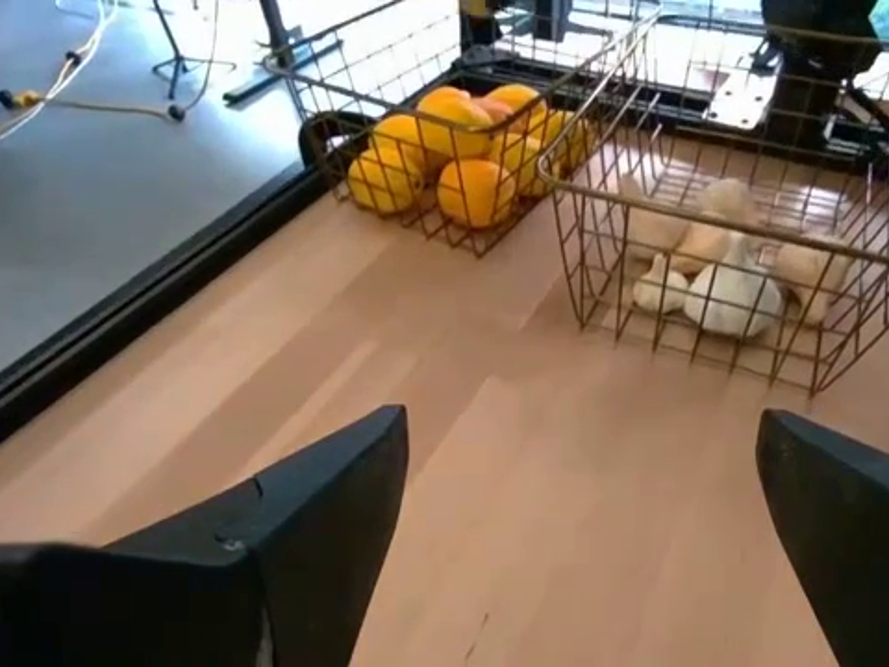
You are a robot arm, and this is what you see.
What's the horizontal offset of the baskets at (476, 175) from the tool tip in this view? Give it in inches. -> left by 1.8 inches
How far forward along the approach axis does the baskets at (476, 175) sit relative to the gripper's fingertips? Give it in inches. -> roughly 15.3 inches
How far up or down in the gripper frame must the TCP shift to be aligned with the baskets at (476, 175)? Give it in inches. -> up by 0.6 inches
